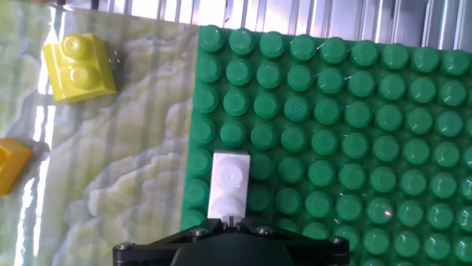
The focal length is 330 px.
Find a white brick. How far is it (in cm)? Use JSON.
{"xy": [230, 184], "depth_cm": 27.2}
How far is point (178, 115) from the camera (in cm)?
40.1
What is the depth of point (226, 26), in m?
0.404
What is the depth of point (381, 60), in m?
0.352
